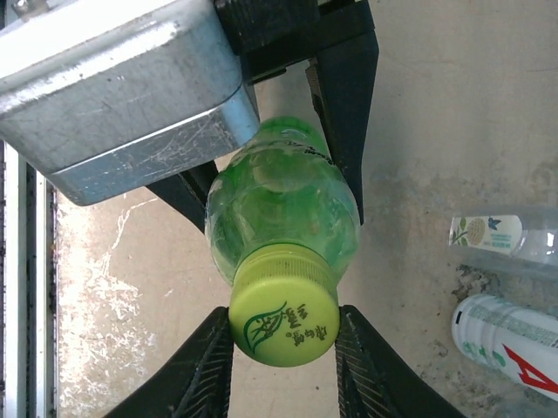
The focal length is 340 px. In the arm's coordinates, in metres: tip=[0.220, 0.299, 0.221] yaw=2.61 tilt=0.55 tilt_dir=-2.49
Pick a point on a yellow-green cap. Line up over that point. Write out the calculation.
Yellow-green cap: pixel (283, 311)
Spot straight below the gripper: (284, 323)
Error right in the image ≈ -0.003 m
Error up in the image ≈ 0.007 m
Image right, in the arm's axes = (cos(yaw), sin(yaw)) = (cos(2.61), sin(2.61)) = (-0.862, 0.507)
Image up, in the arm's axes = (-sin(yaw), cos(yaw)) = (-0.507, -0.862)
Move = error right * image right + error up * image up = -0.003 * (-0.862, 0.507) + 0.007 * (-0.507, -0.862) = (-0.001, -0.008) m
Target = tip + move = (0.220, 0.299) + (-0.001, -0.008) = (0.219, 0.291) m
Distance to move = sqrt((-0.001)^2 + (-0.008)^2) = 0.008 m
Lined up to begin with (within 0.02 m)? 0.008 < 0.02, so yes
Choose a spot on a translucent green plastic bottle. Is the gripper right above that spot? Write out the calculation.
Translucent green plastic bottle: pixel (283, 225)
Spot straight below the gripper: (284, 323)
Error right in the image ≈ 0.003 m
Error up in the image ≈ 0.027 m
Image right, in the arm's axes = (cos(yaw), sin(yaw)) = (cos(2.61), sin(2.61)) = (-0.862, 0.507)
Image up, in the arm's axes = (-sin(yaw), cos(yaw)) = (-0.507, -0.862)
Move = error right * image right + error up * image up = 0.003 * (-0.862, 0.507) + 0.027 * (-0.507, -0.862) = (-0.016, -0.022) m
Target = tip + move = (0.220, 0.299) + (-0.016, -0.022) = (0.204, 0.277) m
Distance to move = sqrt((-0.016)^2 + (-0.022)^2) = 0.027 m
Lined up (within 0.02 m)? 0.027 >= 0.02, so no
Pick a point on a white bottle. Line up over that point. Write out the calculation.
White bottle: pixel (506, 337)
Spot straight below the gripper: (284, 323)
Error right in the image ≈ 0.219 m
Error up in the image ≈ -0.073 m
Image right, in the arm's axes = (cos(yaw), sin(yaw)) = (cos(2.61), sin(2.61)) = (-0.862, 0.507)
Image up, in the arm's axes = (-sin(yaw), cos(yaw)) = (-0.507, -0.862)
Move = error right * image right + error up * image up = 0.219 * (-0.862, 0.507) + (-0.073) * (-0.507, -0.862) = (-0.152, 0.174) m
Target = tip + move = (0.220, 0.299) + (-0.152, 0.174) = (0.068, 0.473) m
Distance to move = sqrt((-0.152)^2 + 0.174^2) = 0.231 m
Lined up to begin with (within 0.02 m)? 0.231 >= 0.02, so no
